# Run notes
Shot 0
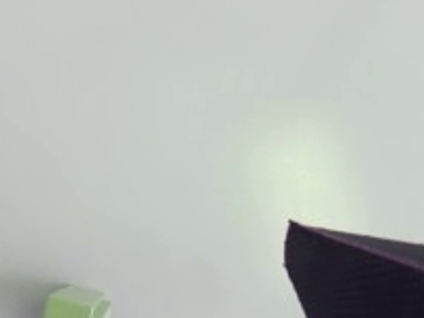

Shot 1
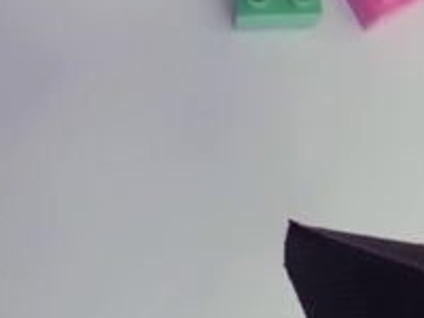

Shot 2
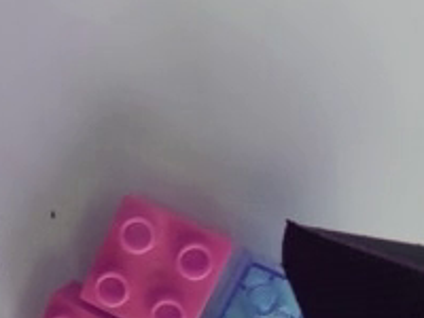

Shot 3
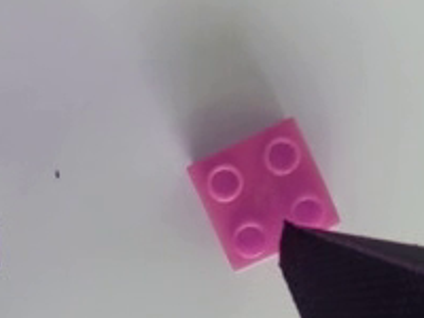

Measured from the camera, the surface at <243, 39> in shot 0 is 278mm away.
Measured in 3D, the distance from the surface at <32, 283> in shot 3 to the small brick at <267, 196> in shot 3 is 82mm.
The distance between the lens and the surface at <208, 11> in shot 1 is 183mm.
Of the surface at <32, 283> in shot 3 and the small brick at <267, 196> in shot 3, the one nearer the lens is the small brick at <267, 196> in shot 3.
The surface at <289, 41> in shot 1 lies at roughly 183mm from the camera.
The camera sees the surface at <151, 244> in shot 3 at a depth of 145mm.
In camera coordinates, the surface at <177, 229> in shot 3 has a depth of 144mm.
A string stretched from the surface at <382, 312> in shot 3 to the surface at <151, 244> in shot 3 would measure 83mm.
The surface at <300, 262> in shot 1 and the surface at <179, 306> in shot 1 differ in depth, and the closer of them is the surface at <300, 262> in shot 1.
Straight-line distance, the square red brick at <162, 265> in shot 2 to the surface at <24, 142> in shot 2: 60mm.
